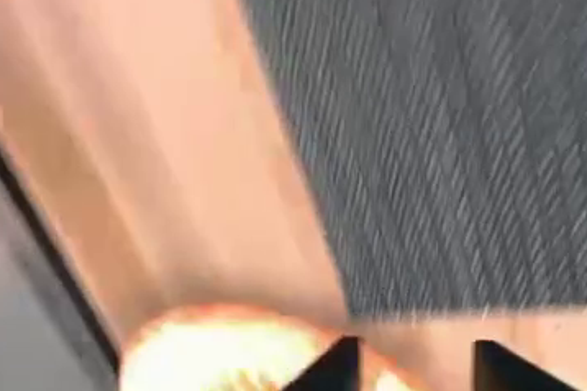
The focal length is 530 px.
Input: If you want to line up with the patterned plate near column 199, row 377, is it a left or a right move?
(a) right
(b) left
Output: b
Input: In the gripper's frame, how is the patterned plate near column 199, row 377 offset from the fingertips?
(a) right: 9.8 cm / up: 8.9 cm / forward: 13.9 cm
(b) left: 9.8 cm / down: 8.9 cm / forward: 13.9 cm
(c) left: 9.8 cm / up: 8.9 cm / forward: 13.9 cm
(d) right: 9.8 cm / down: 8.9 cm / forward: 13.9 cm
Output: b
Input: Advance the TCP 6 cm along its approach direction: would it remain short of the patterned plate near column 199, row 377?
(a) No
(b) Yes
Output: b
